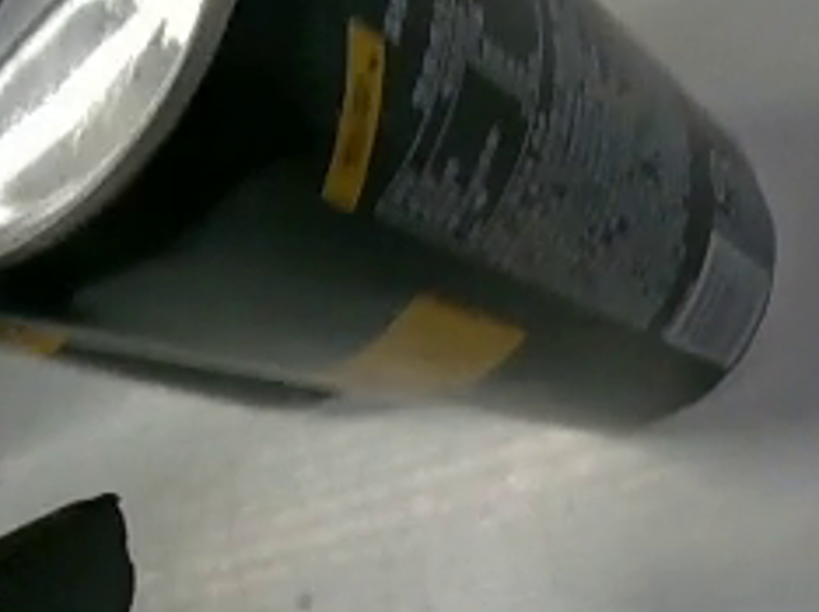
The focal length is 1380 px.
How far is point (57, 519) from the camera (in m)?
0.136
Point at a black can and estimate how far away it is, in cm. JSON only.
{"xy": [173, 64], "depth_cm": 9.1}
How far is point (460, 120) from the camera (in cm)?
11.8
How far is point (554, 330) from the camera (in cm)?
15.7
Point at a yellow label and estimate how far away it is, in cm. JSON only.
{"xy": [369, 50], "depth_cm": 10.4}
